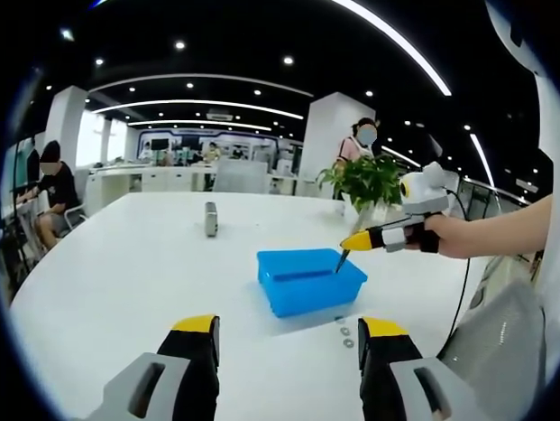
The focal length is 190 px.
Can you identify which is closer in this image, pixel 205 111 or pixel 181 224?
pixel 181 224

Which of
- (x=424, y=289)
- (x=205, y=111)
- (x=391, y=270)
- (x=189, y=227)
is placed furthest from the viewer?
(x=205, y=111)

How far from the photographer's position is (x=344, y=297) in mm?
281

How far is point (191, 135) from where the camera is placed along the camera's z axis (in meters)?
4.681

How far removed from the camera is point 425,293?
0.318m

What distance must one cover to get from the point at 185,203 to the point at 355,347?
80.9 cm

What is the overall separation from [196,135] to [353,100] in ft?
13.462

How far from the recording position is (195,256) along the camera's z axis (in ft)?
1.252

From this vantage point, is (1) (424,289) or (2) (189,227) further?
(2) (189,227)

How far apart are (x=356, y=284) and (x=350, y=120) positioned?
131.94 inches

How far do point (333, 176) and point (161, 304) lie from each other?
761mm

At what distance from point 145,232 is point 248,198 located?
63.4cm

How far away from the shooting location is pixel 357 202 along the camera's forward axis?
0.727 m

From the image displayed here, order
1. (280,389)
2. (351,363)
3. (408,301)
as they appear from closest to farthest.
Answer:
(280,389), (351,363), (408,301)

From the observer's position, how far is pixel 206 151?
4832 mm

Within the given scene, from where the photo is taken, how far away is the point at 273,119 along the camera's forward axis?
15.885 feet

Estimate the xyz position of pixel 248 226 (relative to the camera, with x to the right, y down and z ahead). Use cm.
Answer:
(-10.1, 5.0, 60.5)

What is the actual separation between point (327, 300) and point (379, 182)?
0.574 m

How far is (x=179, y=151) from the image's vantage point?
4.543m

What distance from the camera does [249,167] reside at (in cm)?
170.4

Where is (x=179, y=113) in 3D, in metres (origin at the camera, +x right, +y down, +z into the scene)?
(-2.953, -2.894, 4.517)

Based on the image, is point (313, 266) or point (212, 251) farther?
point (212, 251)

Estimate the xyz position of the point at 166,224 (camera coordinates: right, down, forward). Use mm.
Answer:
(-357, 37, 520)
